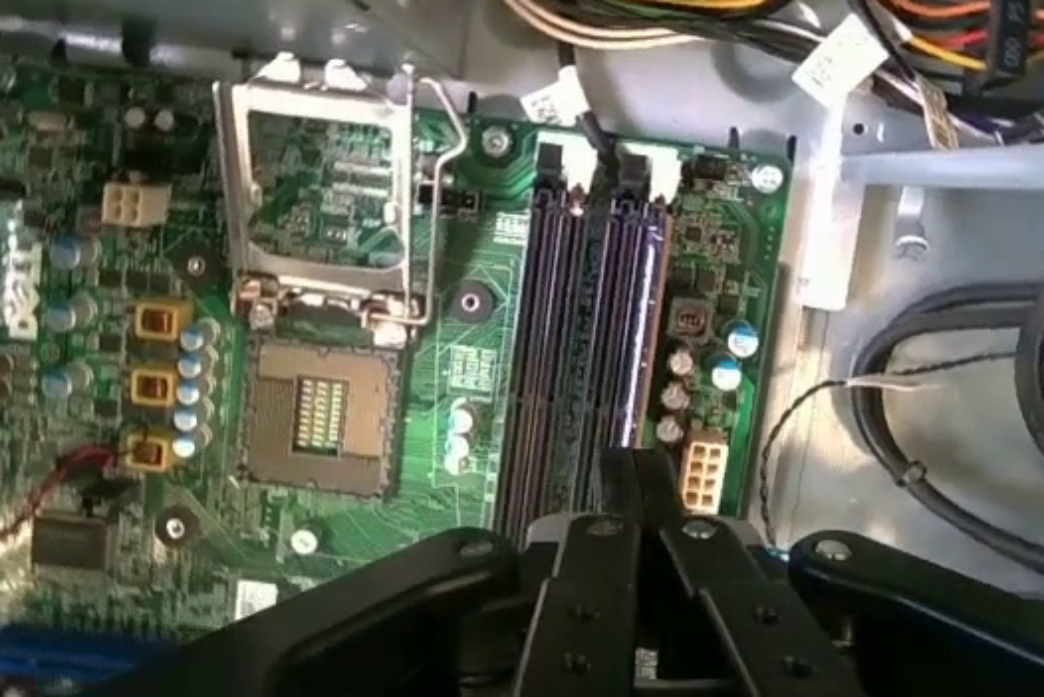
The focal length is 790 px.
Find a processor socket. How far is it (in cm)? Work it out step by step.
Location: (320, 410)
Edge pixels: (245, 410), (395, 426)
Span in the image = √((395 - 245)² + (426 - 410)²) = 151 px
Physical span ≈ 4.1 cm
Depth = focal length · physical span / span in the image = 790 · 4.1 / 151 = 21.5 cm
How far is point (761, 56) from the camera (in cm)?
21.5
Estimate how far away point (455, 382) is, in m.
0.215
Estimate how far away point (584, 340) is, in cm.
20.7
